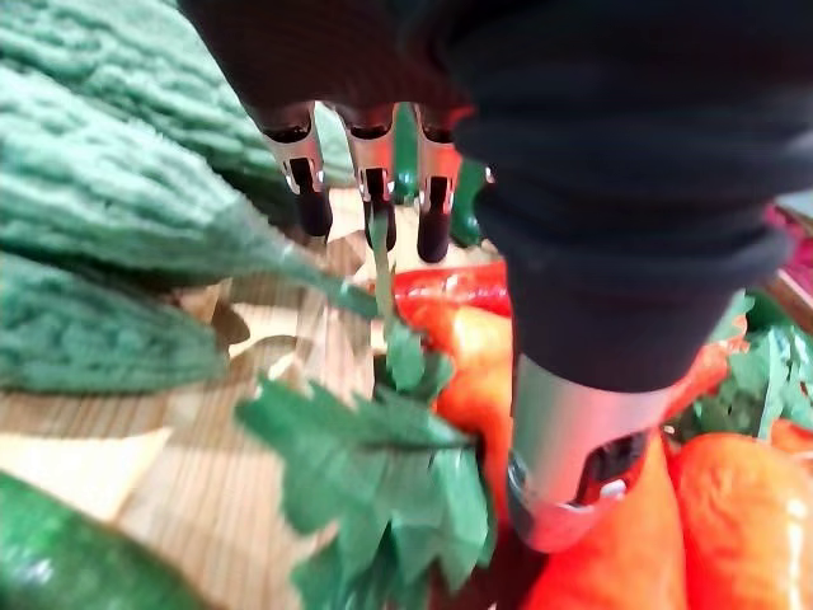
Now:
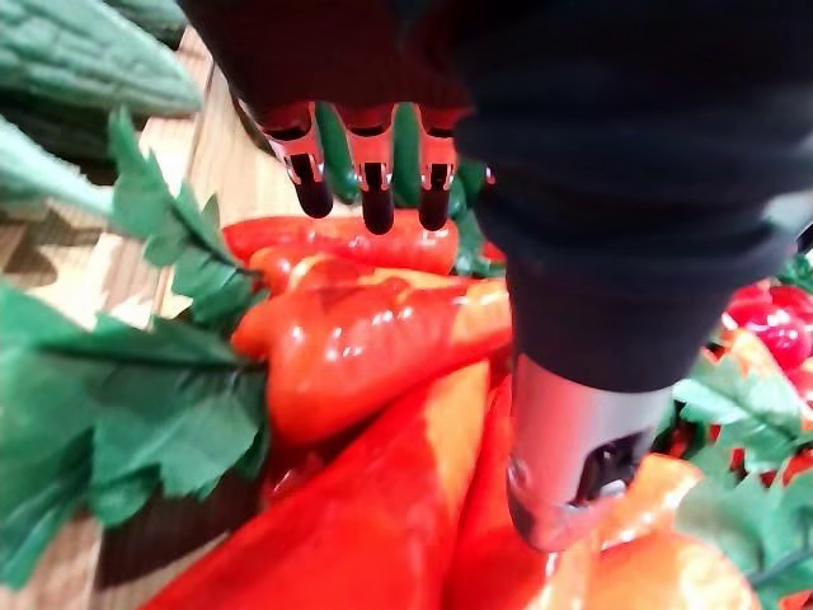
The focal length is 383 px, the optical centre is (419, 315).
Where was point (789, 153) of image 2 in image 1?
on the gripper
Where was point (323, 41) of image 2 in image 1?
on the gripper
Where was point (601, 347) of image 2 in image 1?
on the gripper
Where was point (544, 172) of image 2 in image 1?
on the gripper
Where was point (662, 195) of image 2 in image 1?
on the gripper
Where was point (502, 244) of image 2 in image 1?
on the gripper
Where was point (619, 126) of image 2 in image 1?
on the gripper
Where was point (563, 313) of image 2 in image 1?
on the gripper
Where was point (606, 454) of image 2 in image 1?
on the gripper
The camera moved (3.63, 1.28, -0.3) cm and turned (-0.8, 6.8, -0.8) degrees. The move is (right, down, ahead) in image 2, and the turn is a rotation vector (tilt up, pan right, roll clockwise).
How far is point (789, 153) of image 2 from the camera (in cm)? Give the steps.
Match in image 1: it moves with the camera, so can't triangulate
Estimated depth ≈ 4.3 cm
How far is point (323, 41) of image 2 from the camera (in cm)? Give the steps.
Match in image 1: it moves with the camera, so can't triangulate
Estimated depth ≈ 7.0 cm
